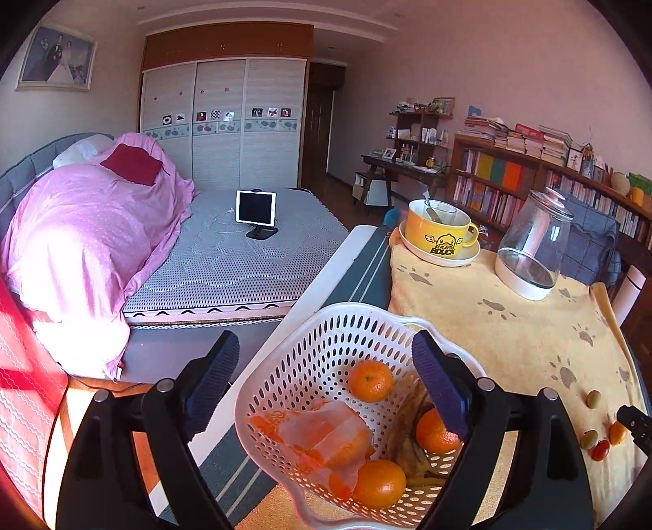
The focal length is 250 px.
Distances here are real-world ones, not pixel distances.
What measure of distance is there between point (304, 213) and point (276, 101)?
2270 millimetres

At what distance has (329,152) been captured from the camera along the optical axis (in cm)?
506.0

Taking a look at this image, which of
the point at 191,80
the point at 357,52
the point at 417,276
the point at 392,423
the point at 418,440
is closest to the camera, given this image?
the point at 418,440

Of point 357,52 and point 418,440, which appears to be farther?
point 357,52

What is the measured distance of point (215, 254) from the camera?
1.09m

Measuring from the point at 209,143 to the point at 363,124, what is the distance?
93.03 inches

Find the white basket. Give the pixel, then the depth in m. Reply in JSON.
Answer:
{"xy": [322, 338], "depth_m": 0.213}

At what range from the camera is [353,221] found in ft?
9.14

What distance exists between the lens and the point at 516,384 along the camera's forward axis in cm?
21.8

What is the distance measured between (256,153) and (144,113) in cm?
185.6

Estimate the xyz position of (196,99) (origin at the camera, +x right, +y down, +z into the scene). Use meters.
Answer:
(-1.711, -2.261, 2.508)

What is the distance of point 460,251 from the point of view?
1.489 ft

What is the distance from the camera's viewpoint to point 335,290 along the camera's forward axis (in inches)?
15.11

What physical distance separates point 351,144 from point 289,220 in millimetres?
3159

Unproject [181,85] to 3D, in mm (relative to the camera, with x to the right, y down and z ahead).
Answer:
(-1914, -2455, 2320)

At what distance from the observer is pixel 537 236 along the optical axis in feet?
1.33

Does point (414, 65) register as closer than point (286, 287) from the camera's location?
No

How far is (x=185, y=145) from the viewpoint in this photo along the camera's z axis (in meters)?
2.77
